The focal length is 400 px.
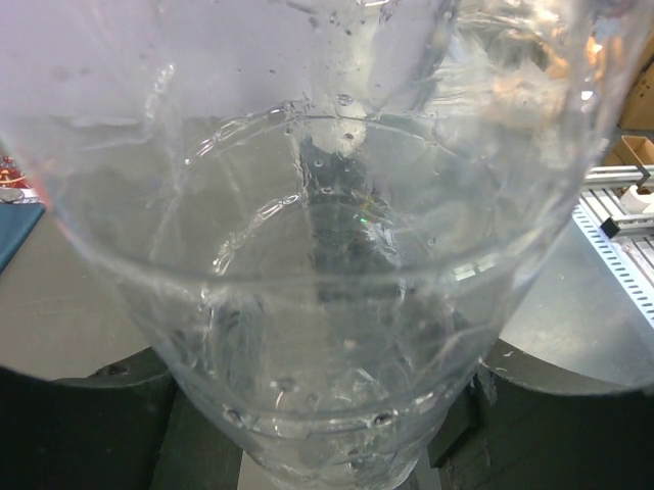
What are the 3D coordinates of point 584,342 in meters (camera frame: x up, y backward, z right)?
(-0.132, -0.539, 0.343)

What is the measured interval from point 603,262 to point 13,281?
85.2cm

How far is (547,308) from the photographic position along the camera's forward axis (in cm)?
56.6

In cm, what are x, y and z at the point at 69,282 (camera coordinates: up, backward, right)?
(-4.7, -50.9, -33.8)

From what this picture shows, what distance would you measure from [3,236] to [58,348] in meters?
0.197

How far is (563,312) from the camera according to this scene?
22.26 inches

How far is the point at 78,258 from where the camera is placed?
0.531 meters

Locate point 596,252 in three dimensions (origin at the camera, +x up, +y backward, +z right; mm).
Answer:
(-12, -650, 434)

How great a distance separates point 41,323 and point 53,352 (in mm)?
46

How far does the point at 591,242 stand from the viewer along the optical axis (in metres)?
0.662

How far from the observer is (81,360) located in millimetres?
449

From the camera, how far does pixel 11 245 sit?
1.718ft

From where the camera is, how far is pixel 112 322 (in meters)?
0.483

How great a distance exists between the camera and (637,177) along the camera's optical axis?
2.380 feet

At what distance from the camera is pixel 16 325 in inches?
18.31

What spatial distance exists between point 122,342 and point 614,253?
745 mm
